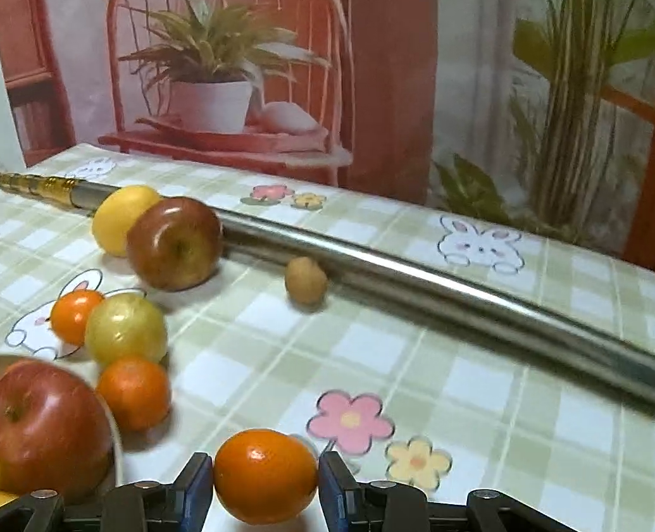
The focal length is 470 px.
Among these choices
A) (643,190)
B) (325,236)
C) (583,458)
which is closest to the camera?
(583,458)

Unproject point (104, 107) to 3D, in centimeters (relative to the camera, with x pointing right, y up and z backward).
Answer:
(-38.5, 30.2, -75.5)

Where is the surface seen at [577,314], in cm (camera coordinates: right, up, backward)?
(17.8, -2.7, -30.3)

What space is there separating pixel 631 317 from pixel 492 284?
0.116 metres

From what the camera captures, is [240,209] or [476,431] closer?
[476,431]

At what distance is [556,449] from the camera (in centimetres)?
20.7

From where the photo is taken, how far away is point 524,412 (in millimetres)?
227

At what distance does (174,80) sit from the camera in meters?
0.684

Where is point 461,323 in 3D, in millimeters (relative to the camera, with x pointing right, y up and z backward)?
(84, -34, -288)

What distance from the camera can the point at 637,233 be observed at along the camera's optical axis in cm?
52.4

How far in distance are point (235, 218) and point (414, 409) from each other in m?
0.192

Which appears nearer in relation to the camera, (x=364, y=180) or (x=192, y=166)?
(x=192, y=166)

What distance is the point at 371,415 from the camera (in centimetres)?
22.7

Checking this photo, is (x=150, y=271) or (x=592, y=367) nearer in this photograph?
(x=592, y=367)

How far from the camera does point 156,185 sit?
478 millimetres

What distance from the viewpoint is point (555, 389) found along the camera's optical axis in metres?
0.240

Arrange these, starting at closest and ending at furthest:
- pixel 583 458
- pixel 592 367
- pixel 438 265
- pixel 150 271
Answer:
pixel 583 458
pixel 592 367
pixel 150 271
pixel 438 265

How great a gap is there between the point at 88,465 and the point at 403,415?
150 mm

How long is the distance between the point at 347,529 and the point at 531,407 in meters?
0.175

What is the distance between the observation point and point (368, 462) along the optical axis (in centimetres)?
20.3

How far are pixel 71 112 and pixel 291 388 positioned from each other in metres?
0.798

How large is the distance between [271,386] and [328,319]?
2.50 inches

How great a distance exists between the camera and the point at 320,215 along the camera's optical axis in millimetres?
414
